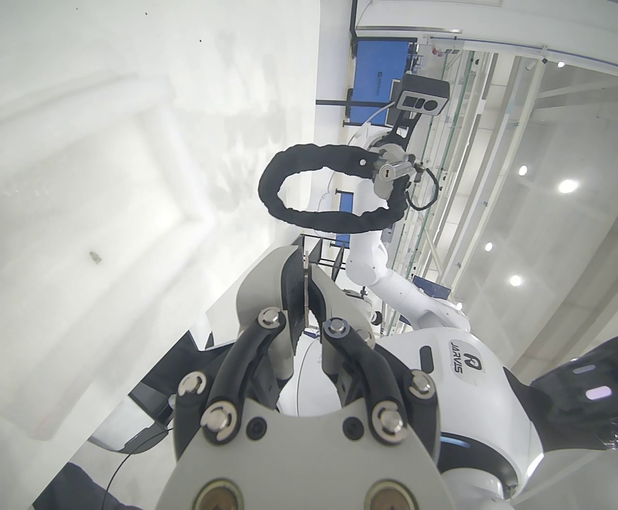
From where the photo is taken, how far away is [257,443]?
0.06 metres

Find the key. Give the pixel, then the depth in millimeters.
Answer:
[305, 284], 117 millimeters

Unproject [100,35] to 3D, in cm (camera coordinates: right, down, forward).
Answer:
(-16.4, -18.3, 16.2)

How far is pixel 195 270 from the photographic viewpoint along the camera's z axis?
34.0cm

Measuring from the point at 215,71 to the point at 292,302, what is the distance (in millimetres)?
349

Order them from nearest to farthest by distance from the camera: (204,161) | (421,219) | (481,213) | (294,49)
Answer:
(204,161), (294,49), (481,213), (421,219)

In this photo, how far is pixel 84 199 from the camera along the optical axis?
0.17 meters

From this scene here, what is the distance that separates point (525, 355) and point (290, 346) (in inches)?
207.10

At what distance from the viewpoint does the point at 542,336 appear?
3.31 m

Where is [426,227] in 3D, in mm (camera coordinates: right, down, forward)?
(2818, -866, 5299)

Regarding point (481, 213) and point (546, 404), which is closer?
point (546, 404)

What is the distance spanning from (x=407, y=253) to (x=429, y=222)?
0.90m

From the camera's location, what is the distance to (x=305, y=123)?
2.167 feet

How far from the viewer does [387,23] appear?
305.4 cm

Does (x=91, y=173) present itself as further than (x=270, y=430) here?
Yes

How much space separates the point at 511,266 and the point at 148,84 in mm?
5259

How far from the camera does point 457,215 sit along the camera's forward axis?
4.94 metres

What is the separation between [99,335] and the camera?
19.3 cm
